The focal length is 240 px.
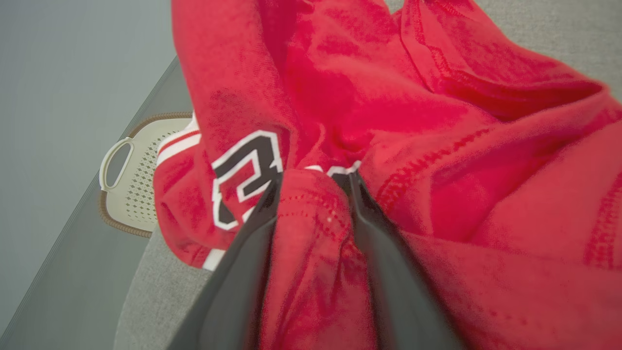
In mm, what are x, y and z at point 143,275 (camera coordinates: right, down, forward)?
(-113, 74, 158)

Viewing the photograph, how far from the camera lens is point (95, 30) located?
48.0cm

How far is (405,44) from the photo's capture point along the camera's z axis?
5.89 inches

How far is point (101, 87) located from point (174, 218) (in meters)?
0.568

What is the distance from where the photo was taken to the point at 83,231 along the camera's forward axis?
0.549 meters

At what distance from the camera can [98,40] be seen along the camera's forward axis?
490 mm

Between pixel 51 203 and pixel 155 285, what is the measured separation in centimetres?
57.2

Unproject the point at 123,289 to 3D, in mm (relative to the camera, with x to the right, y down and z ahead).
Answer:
(-392, 259, 485)

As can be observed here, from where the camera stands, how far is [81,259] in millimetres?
523

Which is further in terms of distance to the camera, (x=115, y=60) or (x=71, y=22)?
(x=115, y=60)

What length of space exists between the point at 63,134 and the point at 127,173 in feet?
0.493

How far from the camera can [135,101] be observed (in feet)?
1.967

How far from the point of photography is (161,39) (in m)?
0.623

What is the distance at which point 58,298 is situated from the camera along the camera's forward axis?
1.682 feet

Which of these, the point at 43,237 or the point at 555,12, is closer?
the point at 555,12

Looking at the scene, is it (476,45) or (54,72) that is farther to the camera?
(54,72)

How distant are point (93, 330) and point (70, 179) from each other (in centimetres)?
32.4

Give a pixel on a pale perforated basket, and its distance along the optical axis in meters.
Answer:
(131,190), 0.510 meters
